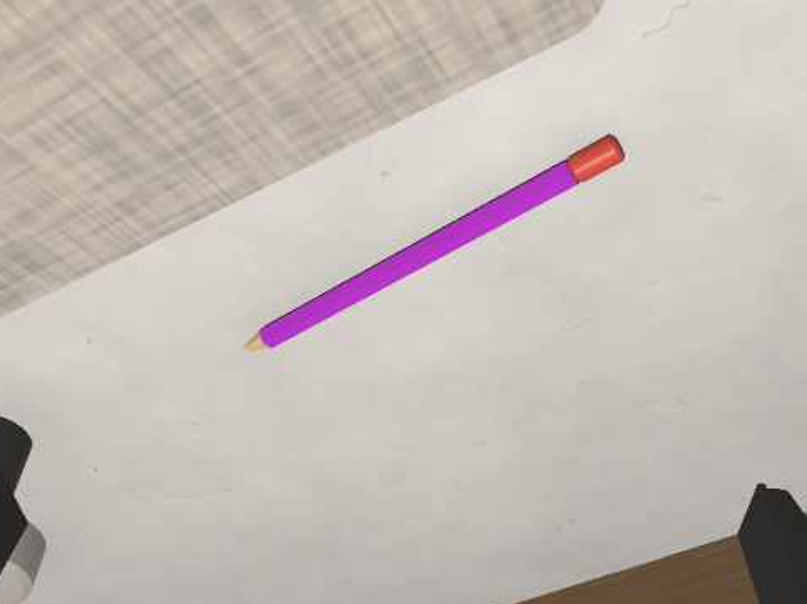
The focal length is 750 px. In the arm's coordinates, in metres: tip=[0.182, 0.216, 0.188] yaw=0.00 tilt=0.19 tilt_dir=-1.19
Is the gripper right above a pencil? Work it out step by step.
Pencil: at (444, 241)
Going straight down, the gripper lands at: (395, 93)
Error right in the image ~ 0.012 m
Error up in the image ~ -0.046 m
Image right, in the arm's axes = (cos(yaw), sin(yaw)) = (cos(0.00), sin(0.00)) = (1.000, 0.000)
Image up, in the arm's axes = (-sin(yaw), cos(yaw)) = (0.000, 1.000)
Move = error right * image right + error up * image up = 0.012 * (1.000, 0.000) + (-0.046) * (0.000, 1.000) = (0.012, -0.046) m
Target = tip + move = (0.182, 0.216) + (0.012, -0.046) = (0.194, 0.170) m
Length of the move = sqrt(0.012**2 + (-0.046)**2) = 0.048 m
Lined up (within 0.02 m)? 0.048 >= 0.02, so no
